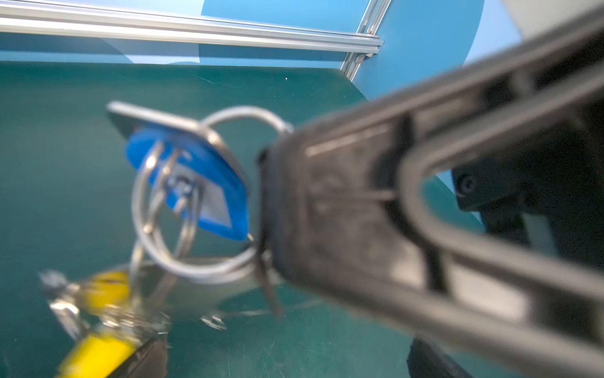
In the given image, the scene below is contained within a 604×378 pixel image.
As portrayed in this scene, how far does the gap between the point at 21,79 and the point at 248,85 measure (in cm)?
34.3

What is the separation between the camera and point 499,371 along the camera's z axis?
1.065 feet

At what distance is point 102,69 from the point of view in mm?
401

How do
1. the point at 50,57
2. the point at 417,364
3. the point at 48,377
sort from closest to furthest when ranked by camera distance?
the point at 417,364 → the point at 48,377 → the point at 50,57

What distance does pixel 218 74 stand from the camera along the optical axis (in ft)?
1.64

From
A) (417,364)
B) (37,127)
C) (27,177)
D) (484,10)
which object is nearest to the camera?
(417,364)

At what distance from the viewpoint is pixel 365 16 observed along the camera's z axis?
640 millimetres

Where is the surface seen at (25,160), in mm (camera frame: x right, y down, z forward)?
(-328, -33, 272)

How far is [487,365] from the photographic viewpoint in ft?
1.06

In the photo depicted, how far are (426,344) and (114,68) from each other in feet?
1.79

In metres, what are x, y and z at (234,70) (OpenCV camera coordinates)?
(-0.146, -0.229, 0.527)

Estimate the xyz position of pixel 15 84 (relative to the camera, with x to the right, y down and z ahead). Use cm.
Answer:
(-40.2, -13.8, 32.9)

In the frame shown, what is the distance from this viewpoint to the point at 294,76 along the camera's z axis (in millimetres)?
601

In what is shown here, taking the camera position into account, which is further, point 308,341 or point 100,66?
point 100,66

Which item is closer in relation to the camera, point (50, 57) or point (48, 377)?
point (48, 377)

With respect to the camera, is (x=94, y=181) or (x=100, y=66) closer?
(x=94, y=181)

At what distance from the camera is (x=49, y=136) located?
0.30m

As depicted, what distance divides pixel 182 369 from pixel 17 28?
0.42m

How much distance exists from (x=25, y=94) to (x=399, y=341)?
585mm

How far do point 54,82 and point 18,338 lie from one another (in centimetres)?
33.9

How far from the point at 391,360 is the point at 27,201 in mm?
442

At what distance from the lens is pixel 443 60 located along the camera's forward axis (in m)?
0.56

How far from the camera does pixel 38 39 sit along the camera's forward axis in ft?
1.13
